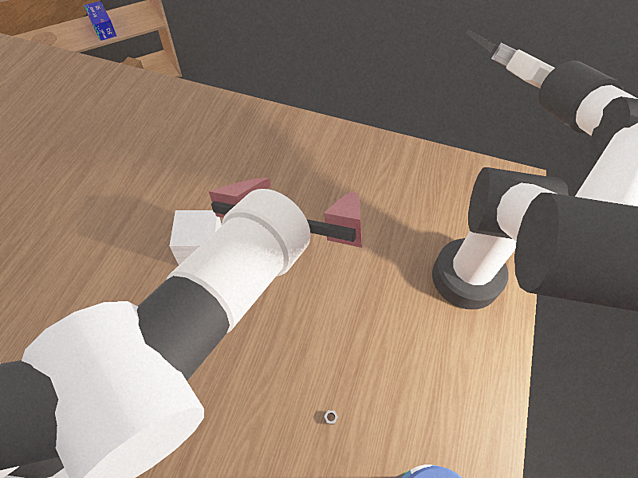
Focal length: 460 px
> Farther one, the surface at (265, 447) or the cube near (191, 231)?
the cube near (191, 231)
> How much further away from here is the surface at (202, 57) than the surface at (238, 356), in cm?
155.2cm
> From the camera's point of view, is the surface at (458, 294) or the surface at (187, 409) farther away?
the surface at (458, 294)
